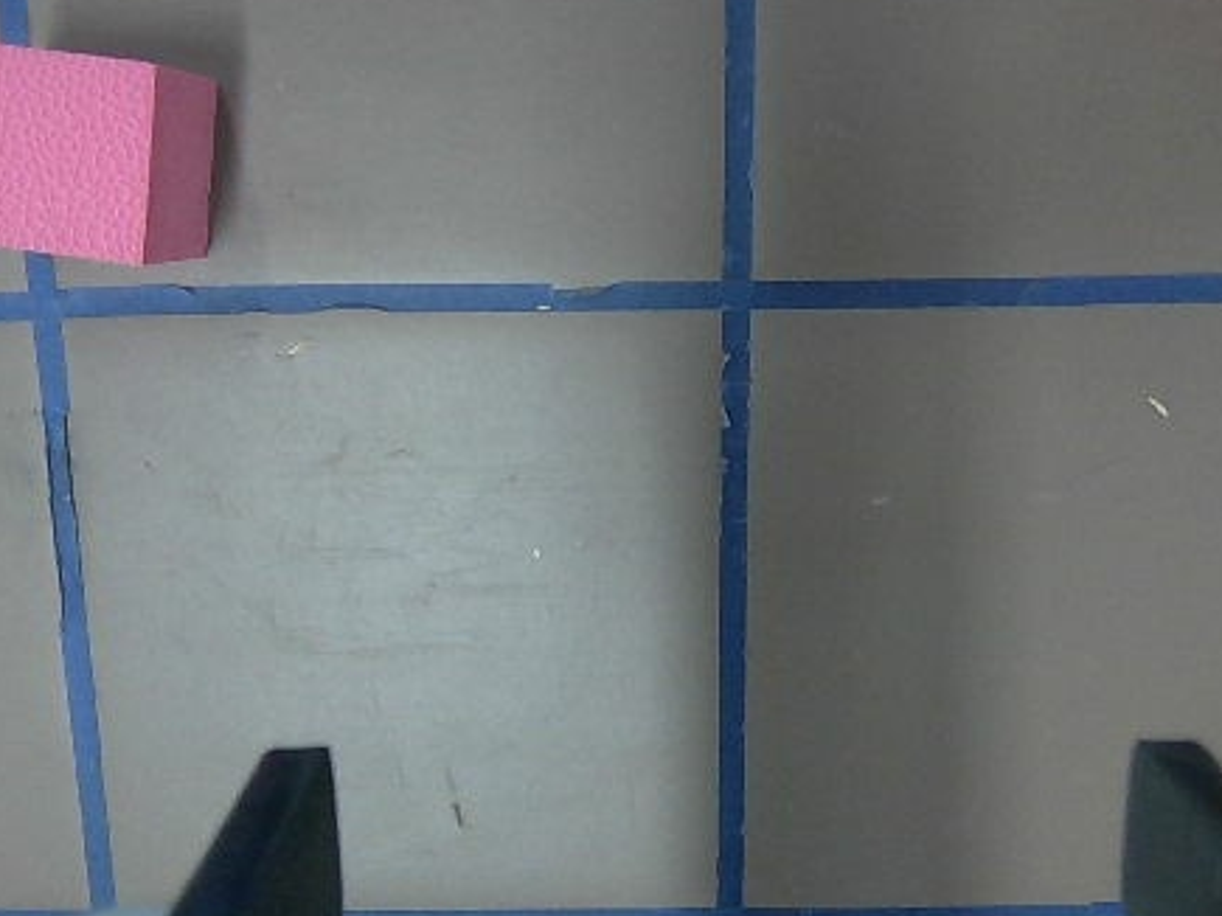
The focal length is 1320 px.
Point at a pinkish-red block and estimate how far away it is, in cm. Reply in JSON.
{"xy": [80, 155], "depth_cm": 38.5}
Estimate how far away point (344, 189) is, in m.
0.446
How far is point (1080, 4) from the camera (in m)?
0.431
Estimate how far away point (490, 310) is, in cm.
45.4
